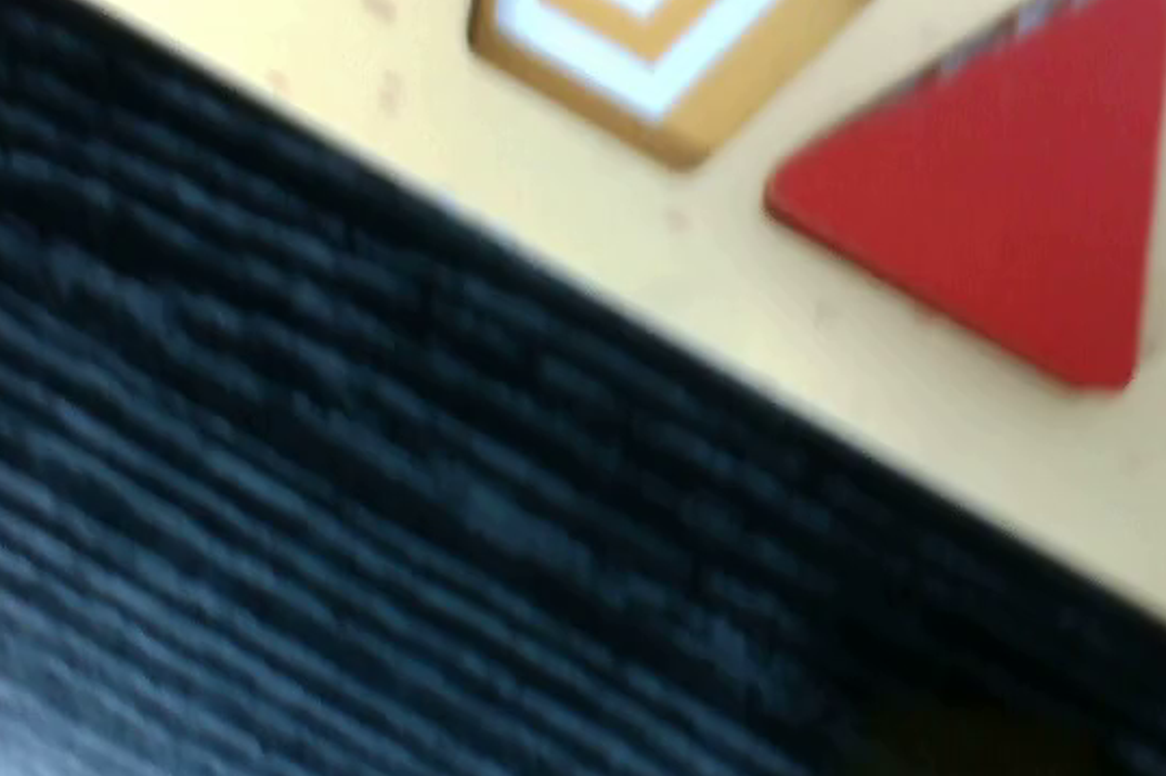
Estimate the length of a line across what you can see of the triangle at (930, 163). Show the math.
Actual size ≈ 3.3 cm
Edge pixels: (806, 149), (1157, 190)
Apparent size = √((1157 − 806)² + (190 − 149)²) = 353 px
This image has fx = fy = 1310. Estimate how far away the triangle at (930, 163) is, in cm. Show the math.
Distance from the camera = focal length × actual size / apparent size = 1310 × 3.3 / 353 = 12.2 cm
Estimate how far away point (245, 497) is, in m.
0.138
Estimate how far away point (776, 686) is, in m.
0.139
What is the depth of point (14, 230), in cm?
13.5
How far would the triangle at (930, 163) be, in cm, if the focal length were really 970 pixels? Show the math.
Distance from the camera = focal length × actual size / apparent size = 970 × 3.3 / 353 = 9.1 cm
